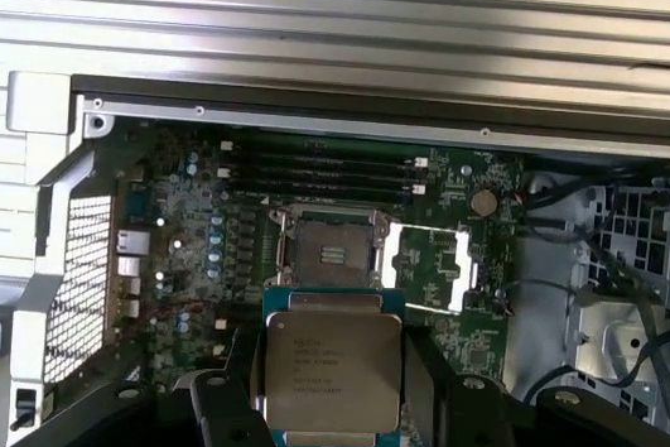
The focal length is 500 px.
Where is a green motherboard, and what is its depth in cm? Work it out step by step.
Location: (246, 208)
Endpoints: (148, 256), (513, 276)
Size in pixels = √((513 - 148)² + (276 - 256)²) = 366 px
Actual size ≈ 28.8 cm
Depth = focal length · actual size / size in pixels = 500 · 28.8 / 366 = 39.3 cm
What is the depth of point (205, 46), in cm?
41.1
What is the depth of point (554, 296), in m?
0.408
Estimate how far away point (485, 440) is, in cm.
8.9
